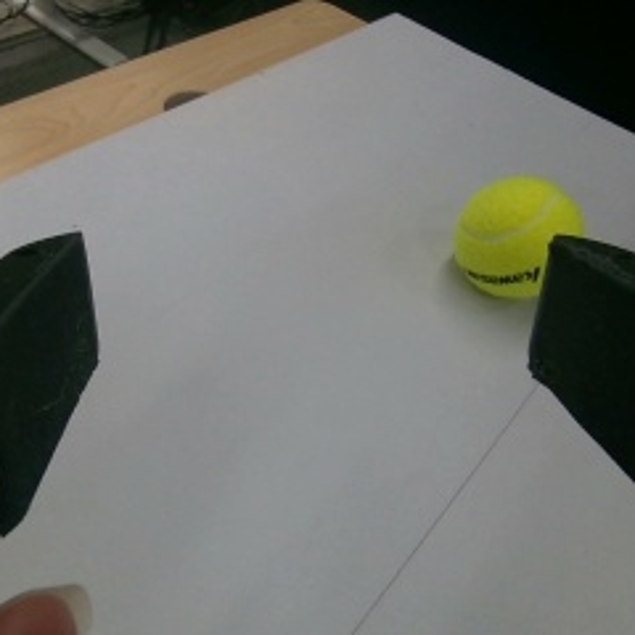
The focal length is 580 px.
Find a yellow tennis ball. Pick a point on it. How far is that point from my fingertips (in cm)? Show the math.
Where the fingertips would meet: pixel (302, 292), depth: about 10.8 cm
Yellow tennis ball: pixel (522, 210), depth: about 28.9 cm
Forward = object depth - fingertip depth = 28.9 - 10.8 = 18.1 cm
Right of the fingertips: about 11.9 cm
Down from the fingertips: about -5.0 cm
Distance = sqrt(forward^2 + right^2 + down^2) = sqrt(18.1^2 + 11.9^2 + (-5.0)^2) = 22.2 cm
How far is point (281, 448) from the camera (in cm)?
25.3
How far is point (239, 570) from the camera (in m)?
0.218
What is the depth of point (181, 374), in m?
0.269
